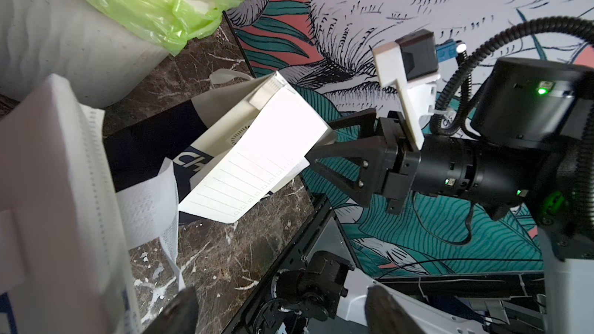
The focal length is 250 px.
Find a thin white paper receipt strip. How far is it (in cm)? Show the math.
Location: (287, 128)
Edges: (213, 219), (303, 99)
Apparent size = √((303 − 213)² + (219 − 99)²) = 150 px
Physical size ≈ 12.9 cm
Distance from the camera = focal length × physical size ÷ apparent size = 250 × 12.9 ÷ 150 = 21.5 cm
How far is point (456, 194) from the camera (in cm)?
24.2
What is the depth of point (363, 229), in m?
0.711
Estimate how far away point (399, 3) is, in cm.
50.1
